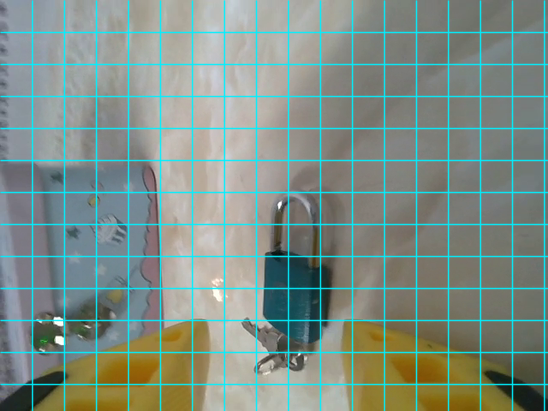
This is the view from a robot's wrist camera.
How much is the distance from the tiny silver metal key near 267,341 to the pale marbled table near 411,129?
0.098 metres
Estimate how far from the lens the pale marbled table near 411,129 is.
0.085 metres
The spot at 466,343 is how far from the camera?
0.080 metres
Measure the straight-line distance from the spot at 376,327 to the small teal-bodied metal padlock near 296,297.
0.032 metres
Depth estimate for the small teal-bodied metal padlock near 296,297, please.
0.109 metres
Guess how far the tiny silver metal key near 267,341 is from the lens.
0.138 metres
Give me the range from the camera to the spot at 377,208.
0.095 metres
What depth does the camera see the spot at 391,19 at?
0.086 metres
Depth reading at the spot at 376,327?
0.083 metres
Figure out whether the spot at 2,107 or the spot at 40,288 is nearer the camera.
the spot at 40,288
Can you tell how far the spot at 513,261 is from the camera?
0.071 metres
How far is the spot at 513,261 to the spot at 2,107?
0.666 metres
